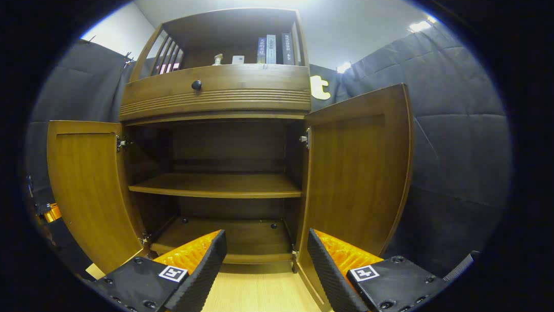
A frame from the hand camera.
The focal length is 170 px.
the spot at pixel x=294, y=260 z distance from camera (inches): 17.0
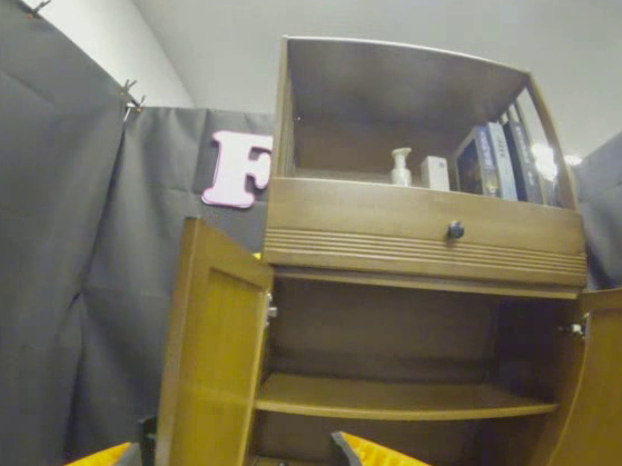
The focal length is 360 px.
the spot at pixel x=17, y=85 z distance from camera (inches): 26.0
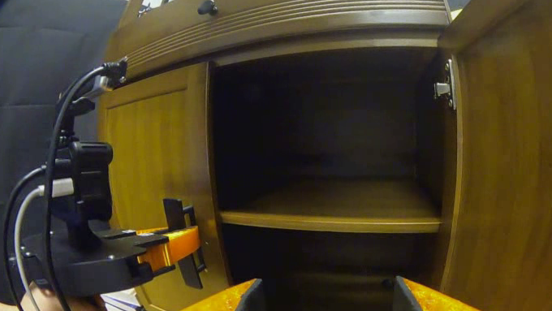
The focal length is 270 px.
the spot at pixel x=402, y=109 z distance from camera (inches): 22.9
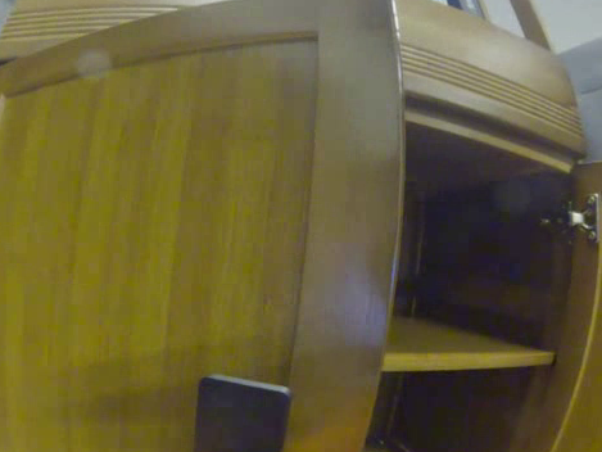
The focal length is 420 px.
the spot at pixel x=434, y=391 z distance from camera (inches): 24.0
